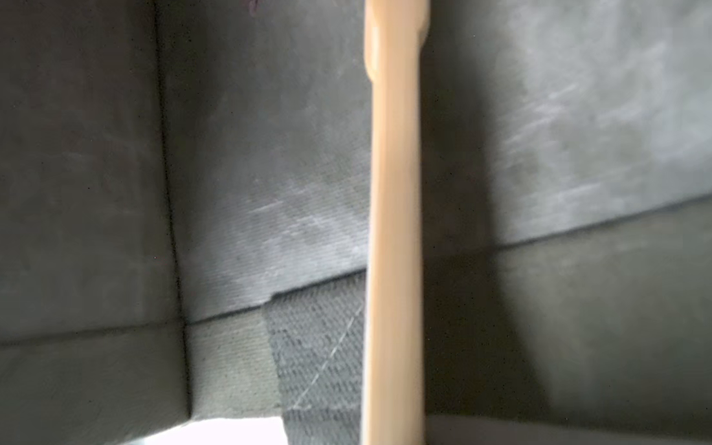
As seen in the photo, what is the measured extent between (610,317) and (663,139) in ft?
0.085

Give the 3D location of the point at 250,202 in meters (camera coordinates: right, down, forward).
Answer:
(-0.030, -0.005, 0.130)

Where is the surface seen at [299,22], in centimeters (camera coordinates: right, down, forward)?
(-1.4, -4.8, 11.4)

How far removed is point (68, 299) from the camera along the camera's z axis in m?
0.124

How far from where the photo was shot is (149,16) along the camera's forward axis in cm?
16.0

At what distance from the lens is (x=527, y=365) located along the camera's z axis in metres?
0.077

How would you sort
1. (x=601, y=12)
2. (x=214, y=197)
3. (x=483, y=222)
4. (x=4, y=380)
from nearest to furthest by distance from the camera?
(x=601, y=12) < (x=483, y=222) < (x=4, y=380) < (x=214, y=197)

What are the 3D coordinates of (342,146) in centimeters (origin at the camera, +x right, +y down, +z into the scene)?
(-0.3, -1.7, 10.5)

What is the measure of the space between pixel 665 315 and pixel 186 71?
14.9 cm

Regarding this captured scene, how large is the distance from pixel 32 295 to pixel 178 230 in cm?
4.6

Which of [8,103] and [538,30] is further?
[8,103]

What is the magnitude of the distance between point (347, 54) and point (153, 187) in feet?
0.282

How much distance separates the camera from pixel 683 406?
0.193 ft

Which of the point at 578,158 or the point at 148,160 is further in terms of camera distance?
the point at 148,160

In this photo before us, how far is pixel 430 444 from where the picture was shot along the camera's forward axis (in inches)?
3.77

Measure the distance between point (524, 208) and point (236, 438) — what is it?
15.3cm

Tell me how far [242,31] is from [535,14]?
91 millimetres

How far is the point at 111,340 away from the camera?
133 mm

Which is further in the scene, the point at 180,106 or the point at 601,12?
the point at 180,106

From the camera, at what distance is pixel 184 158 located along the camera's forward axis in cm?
15.2

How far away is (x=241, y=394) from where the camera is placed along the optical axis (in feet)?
0.444

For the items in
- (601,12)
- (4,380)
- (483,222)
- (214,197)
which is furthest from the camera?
(214,197)

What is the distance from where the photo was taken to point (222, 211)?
5.49 inches
